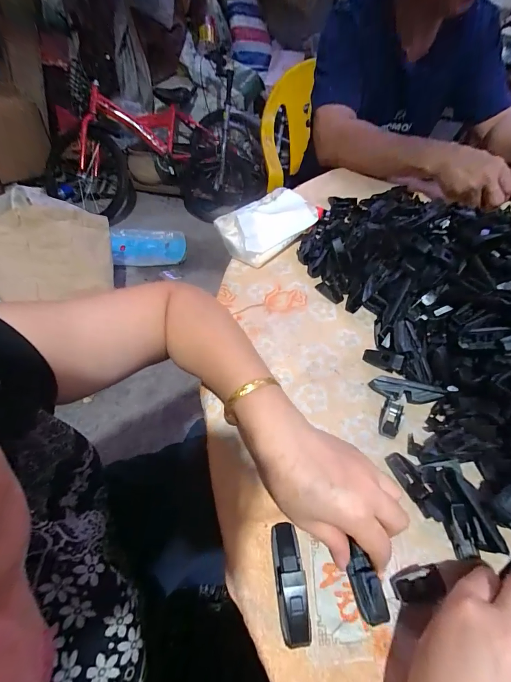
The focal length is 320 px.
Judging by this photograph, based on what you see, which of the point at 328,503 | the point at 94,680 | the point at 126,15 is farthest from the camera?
the point at 126,15

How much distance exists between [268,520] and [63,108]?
1869 mm

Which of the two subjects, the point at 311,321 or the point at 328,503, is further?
the point at 311,321

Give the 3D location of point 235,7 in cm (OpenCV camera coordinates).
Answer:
(-10.0, -165.7, 159.9)

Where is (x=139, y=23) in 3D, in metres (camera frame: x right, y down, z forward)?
(-0.462, -1.265, 1.283)

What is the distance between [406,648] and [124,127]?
188.4 cm

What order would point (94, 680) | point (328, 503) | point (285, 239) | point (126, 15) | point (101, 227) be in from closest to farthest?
point (328, 503)
point (94, 680)
point (285, 239)
point (101, 227)
point (126, 15)

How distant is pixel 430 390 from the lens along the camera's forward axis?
338 mm

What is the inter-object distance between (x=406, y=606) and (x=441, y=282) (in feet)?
1.063

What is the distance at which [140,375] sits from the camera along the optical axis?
119.6 cm

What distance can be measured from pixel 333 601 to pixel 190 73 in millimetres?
1889

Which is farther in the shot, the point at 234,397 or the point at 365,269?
the point at 365,269

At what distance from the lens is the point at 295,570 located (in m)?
0.239

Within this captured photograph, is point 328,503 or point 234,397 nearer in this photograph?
point 328,503

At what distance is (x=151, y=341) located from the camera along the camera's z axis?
294mm

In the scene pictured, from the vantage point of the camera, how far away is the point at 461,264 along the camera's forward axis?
15.47 inches

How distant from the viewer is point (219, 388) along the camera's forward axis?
30.4 cm

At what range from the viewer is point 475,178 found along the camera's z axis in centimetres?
53.2

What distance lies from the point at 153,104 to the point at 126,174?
0.344m

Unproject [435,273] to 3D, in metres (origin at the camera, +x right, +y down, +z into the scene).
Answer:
(0.217, -0.081, 0.388)

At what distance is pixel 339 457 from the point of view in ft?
0.786

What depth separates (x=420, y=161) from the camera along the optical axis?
0.604 m

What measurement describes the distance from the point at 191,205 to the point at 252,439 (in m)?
1.797
